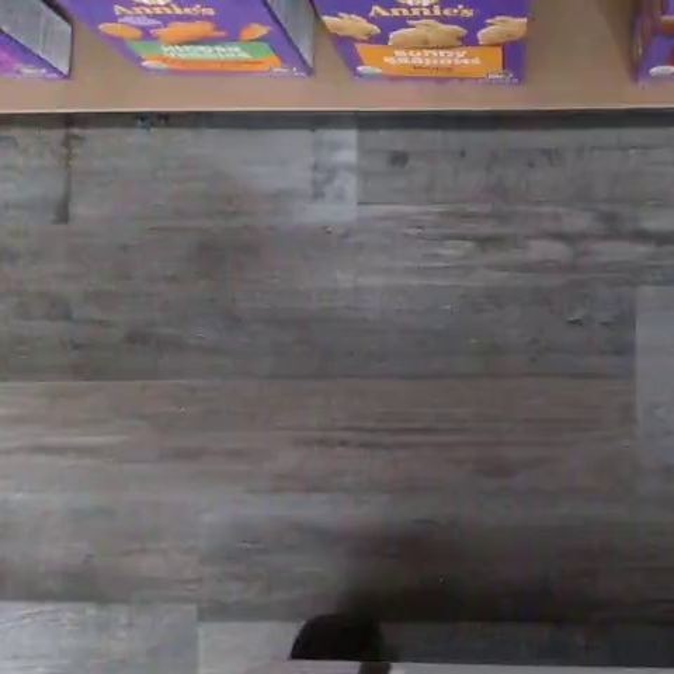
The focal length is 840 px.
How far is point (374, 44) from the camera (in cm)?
60.4
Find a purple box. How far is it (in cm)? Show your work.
Pixel: (388, 38)
Edge pixels: (336, 42), (524, 42)
Span in pixels = 524 - 336 = 188 px
Real span ≈ 13.4 cm
Depth = focal length × real span / span in pixels = 840 × 13.4 / 188 = 59.9 cm
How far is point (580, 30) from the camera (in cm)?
68.4
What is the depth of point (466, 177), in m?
0.755
